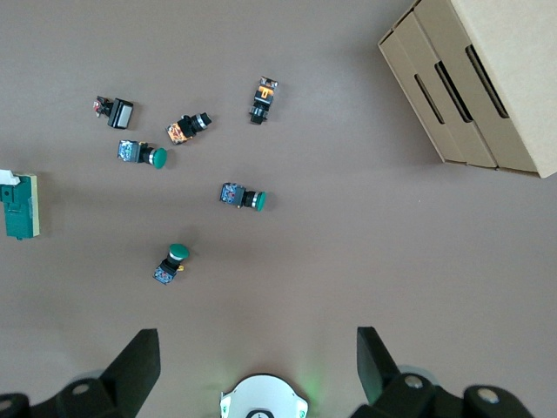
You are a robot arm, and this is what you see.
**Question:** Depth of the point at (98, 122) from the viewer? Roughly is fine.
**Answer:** 62 cm.

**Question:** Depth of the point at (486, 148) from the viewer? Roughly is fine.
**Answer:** 44 cm.

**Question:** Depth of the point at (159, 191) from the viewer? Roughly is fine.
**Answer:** 64 cm.

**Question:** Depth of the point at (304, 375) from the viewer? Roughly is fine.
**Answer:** 72 cm.

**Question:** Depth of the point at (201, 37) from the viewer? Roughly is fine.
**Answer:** 58 cm.

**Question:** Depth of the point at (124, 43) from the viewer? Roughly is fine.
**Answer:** 59 cm.

